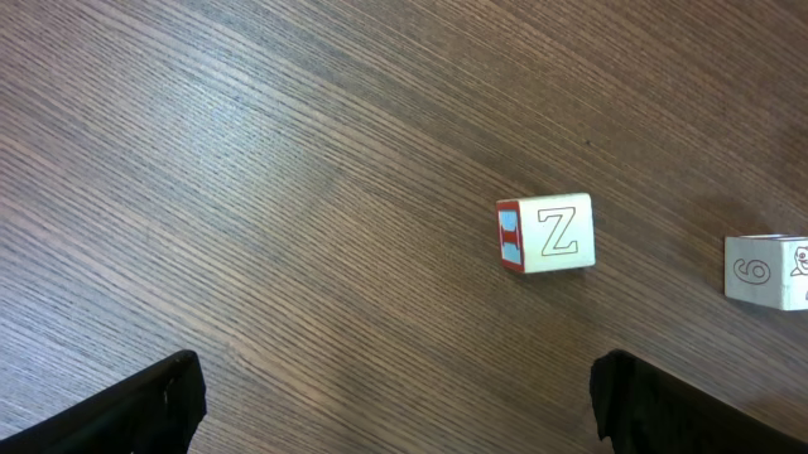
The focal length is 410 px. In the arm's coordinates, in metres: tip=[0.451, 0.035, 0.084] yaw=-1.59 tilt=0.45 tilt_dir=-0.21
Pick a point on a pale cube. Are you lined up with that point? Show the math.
Pale cube: pixel (546, 222)
Spot straight below the gripper: (385, 297)
Gap right in the picture ~ 0.062 m
Gap up in the picture ~ 0.035 m
Picture right, in the arm's axes = (cos(yaw), sin(yaw)) = (cos(-1.59), sin(-1.59)) = (-0.019, -1.000)
Picture up, in the arm's axes = (-sin(yaw), cos(yaw)) = (1.000, -0.019)
Move = gap right * picture right + gap up * picture up = 0.062 * (-0.019, -1.000) + 0.035 * (1.000, -0.019) = (0.034, -0.063) m
New position = tip + move = (0.451, 0.035) + (0.034, -0.063) = (0.485, -0.028) m
Distance to move = sqrt(0.034**2 + (-0.063)**2) = 0.072 m
Lined up (within 0.02 m)? 0.072 >= 0.02, so no
